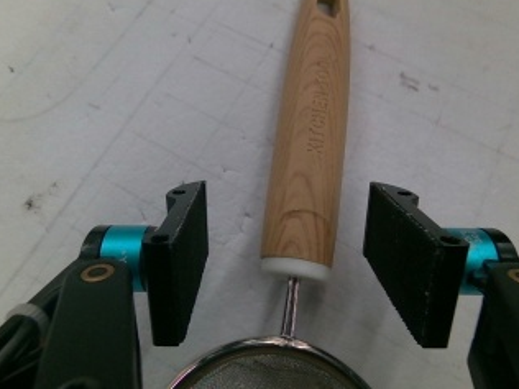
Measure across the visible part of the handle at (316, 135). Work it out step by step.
Actual span ≈ 2.2 cm
Edge pixels: (277, 131), (344, 139)
Span in the image = √((344 − 277)² + (139 − 131)²) = 67 px
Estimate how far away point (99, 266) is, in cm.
6.6
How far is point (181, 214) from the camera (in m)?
0.08
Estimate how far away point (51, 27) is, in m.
0.15
